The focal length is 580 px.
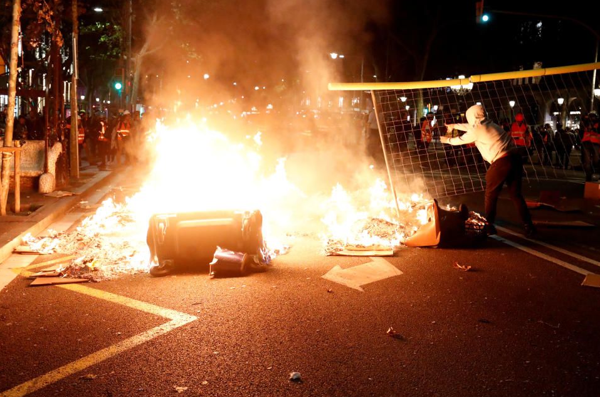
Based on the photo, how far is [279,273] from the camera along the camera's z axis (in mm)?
6095

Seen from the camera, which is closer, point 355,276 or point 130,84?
point 355,276

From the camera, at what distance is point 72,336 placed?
429cm

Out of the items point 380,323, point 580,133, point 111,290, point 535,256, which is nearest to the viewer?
point 380,323

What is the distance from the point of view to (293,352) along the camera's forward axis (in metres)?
4.00

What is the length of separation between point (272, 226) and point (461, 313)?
415 cm

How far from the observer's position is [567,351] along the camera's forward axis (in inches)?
160

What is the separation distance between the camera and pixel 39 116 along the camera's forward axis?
19.4 m

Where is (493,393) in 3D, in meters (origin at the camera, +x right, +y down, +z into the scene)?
(1.14, 1.15, 3.43)

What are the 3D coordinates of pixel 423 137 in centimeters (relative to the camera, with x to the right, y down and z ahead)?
(330, -164, 1555)

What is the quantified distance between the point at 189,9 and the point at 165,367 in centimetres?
3005

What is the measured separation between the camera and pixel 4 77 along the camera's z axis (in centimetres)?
2935

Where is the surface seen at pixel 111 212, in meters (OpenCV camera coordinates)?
(-3.00, 0.22, 9.28)

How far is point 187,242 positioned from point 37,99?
13746 millimetres

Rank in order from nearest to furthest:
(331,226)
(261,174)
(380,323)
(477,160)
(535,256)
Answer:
(380,323) < (535,256) < (331,226) < (261,174) < (477,160)

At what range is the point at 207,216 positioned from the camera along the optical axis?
620cm

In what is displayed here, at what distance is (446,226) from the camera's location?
7269mm

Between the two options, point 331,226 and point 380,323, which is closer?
point 380,323

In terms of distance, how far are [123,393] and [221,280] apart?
2.44 meters

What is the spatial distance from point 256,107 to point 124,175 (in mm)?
48252

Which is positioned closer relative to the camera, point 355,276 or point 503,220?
point 355,276

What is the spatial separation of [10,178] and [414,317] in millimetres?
9894

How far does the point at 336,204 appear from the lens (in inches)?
396
